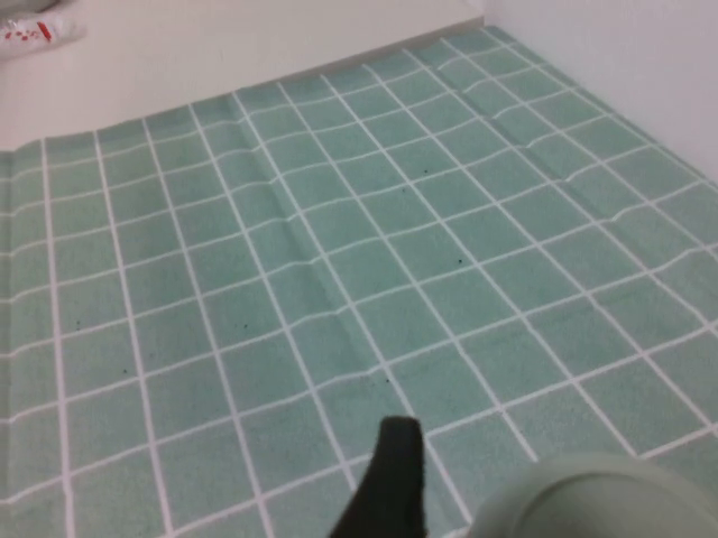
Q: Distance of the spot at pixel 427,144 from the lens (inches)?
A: 20.3 in
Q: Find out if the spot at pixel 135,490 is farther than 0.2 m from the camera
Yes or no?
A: yes
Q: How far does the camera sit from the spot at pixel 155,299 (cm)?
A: 41.7 cm
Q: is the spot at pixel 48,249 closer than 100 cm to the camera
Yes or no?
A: yes
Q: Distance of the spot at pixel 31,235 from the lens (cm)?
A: 47.9 cm
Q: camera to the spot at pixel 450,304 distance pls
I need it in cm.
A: 39.1 cm
